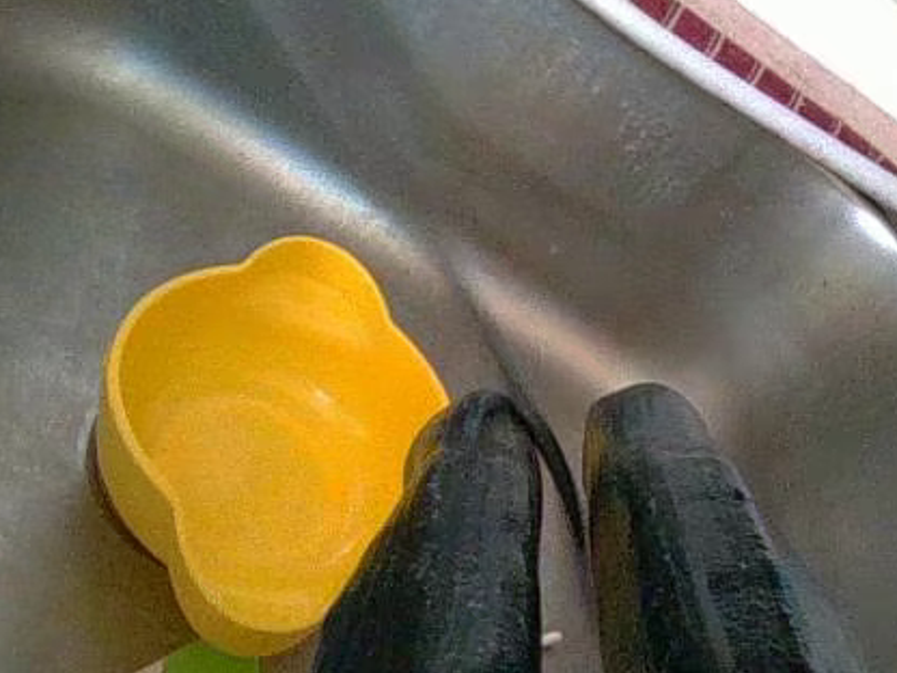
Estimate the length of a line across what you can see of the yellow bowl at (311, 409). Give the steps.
Actual size ≈ 10.4 cm
Edge pixels: (130, 530), (412, 344)
Size in pixels = √((412 - 130)² + (530 - 344)²) = 338 px
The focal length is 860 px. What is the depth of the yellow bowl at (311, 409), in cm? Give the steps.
Distance = focal length × actual size / size in pixels = 860 × 10.4 / 338 = 26.5 cm
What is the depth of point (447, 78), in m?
0.330
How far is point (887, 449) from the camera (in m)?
0.297
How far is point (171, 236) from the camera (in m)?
0.329
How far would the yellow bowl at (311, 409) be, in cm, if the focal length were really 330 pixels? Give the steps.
Distance = focal length × actual size / size in pixels = 330 × 10.4 / 338 = 10.2 cm
